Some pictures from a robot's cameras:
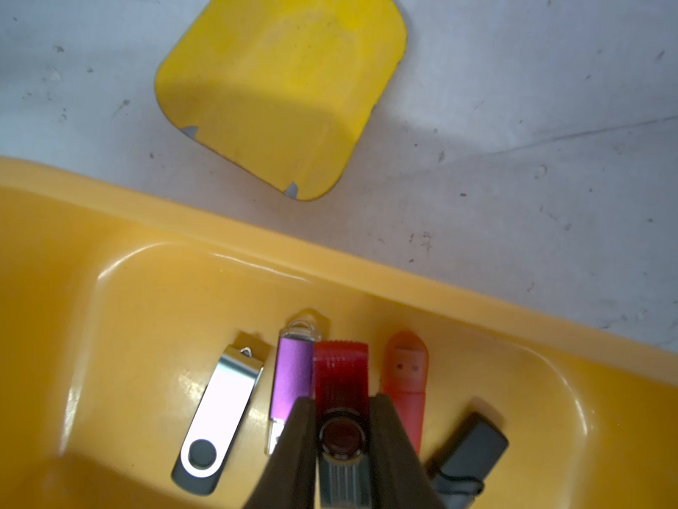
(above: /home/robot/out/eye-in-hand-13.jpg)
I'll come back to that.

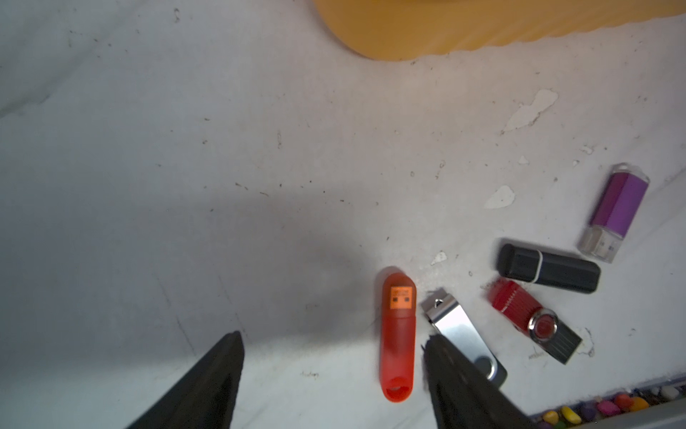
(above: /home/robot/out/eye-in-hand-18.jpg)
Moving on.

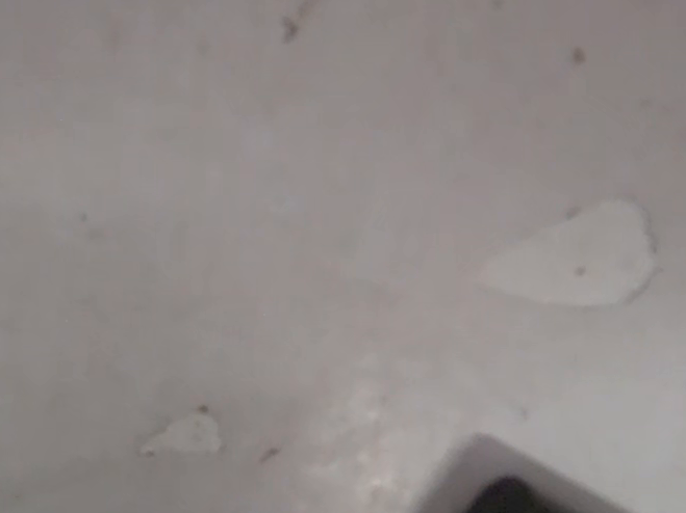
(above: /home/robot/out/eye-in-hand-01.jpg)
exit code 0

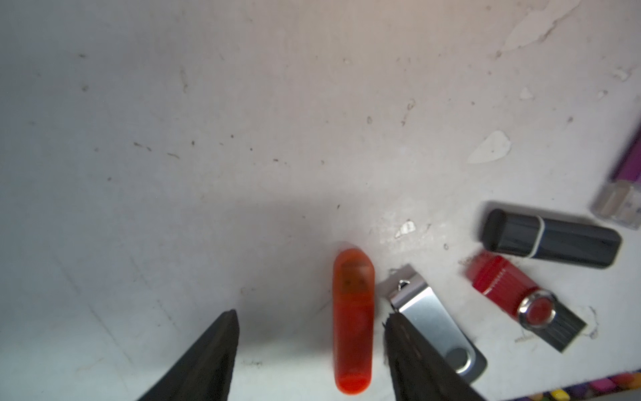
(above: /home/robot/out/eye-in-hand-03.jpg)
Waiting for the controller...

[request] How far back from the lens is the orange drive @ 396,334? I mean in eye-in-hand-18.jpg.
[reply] 0.122 m.
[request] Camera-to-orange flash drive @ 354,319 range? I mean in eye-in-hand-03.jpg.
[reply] 0.091 m.
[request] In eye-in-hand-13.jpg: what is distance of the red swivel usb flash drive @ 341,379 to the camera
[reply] 0.086 m.
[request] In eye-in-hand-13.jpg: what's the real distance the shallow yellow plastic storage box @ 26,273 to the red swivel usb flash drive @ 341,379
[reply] 0.117 m.
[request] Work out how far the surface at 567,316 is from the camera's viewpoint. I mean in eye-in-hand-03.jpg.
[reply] 0.099 m.
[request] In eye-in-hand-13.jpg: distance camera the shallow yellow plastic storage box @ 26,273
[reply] 0.102 m.
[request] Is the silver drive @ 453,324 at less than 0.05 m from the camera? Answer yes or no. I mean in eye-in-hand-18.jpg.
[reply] No.
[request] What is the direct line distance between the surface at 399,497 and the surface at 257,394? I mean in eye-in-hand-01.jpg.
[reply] 0.022 m.
